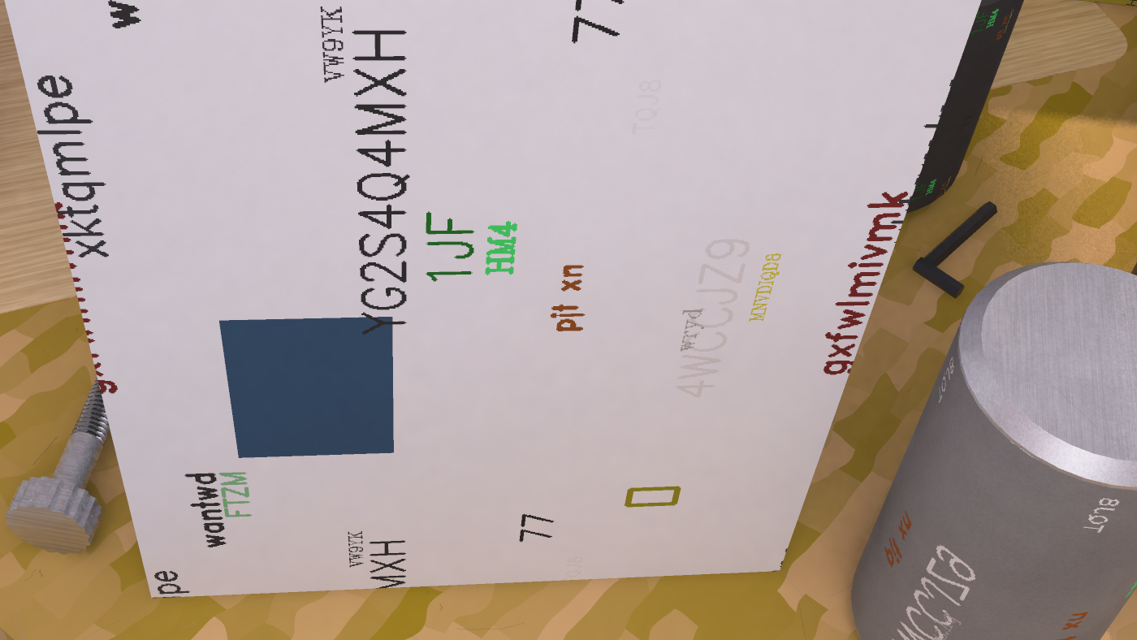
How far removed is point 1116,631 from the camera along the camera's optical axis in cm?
44.9

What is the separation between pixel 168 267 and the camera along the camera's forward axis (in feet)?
1.077

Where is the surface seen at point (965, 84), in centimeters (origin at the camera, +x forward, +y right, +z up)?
(50.2, 12.8, 7.6)

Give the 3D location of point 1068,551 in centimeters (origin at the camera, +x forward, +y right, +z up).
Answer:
(35.6, 11.5, -5.3)

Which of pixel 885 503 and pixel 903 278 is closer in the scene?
pixel 885 503

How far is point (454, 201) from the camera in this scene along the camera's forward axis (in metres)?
0.321

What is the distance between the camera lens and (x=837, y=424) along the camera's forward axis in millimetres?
489

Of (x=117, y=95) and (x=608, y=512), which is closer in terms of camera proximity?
(x=117, y=95)

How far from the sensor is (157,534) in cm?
40.5

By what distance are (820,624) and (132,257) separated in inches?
8.84

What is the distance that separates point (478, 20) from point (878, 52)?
78mm

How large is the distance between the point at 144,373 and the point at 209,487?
0.159 feet

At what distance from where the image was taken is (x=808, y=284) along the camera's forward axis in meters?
0.353

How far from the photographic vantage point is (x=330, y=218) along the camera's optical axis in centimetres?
32.1

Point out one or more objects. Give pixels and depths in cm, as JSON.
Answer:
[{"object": "hex key", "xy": [950, 246], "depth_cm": 53.7}]

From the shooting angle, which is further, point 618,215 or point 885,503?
point 885,503

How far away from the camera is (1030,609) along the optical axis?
14.82 inches

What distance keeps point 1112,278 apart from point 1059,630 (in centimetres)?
8.8
